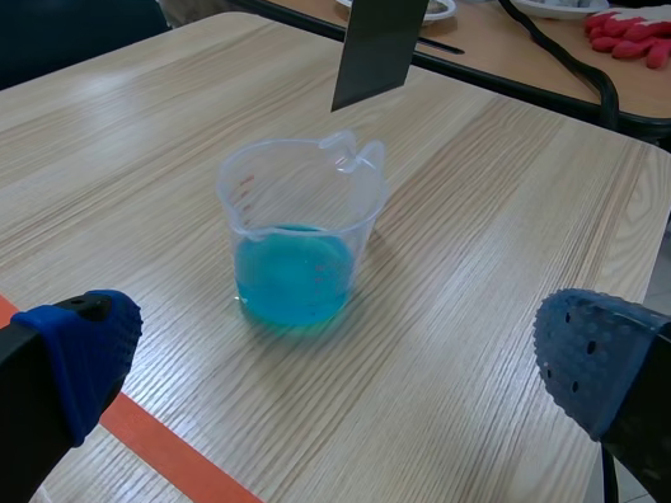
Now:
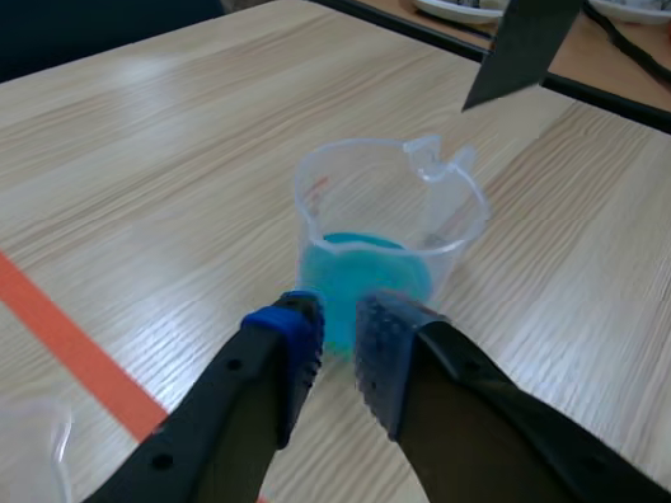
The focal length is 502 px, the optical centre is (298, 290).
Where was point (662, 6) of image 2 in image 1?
[579, 3]
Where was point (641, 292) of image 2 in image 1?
[547, 260]
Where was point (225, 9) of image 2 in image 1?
[174, 23]
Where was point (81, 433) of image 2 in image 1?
hidden
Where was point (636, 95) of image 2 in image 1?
[551, 86]
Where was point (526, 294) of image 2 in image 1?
[445, 268]
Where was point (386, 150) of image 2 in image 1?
[305, 147]
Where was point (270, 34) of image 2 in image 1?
[212, 47]
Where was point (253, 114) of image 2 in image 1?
[197, 123]
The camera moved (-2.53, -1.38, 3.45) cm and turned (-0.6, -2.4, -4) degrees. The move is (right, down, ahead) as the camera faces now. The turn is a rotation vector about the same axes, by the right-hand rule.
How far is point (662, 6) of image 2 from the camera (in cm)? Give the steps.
Match in image 1: (579, 3)
Lens distortion: small
Without the rotation = (579, 3) rotated by (0.6, 2.4, 4) degrees = (629, 10)
Parallax in x = 629 - 662 = -33 px
Pixels from centre = 629 - 298 = 331 px
Depth = (focal length × move right - pixels from centre × move ahead) / parallax = (502 × (-2.53) - 331 × 3.45) / (-33) = (-1270.06 - 1141.95) / (-33) = -2412.01 / (-33) = 73.1 cm
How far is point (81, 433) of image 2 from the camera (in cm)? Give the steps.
Match in image 1: hidden, so can't triangulate
Depth by eye ≈ 24.2 cm
